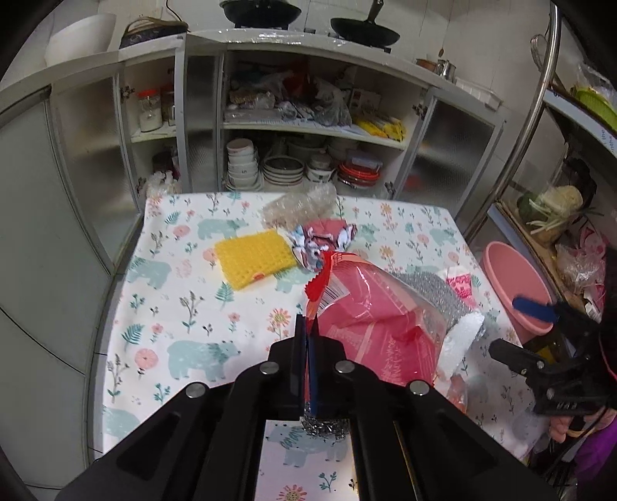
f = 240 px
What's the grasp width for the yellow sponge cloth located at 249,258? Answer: 7.6 cm
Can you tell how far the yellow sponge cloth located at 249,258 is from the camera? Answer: 24.4 cm
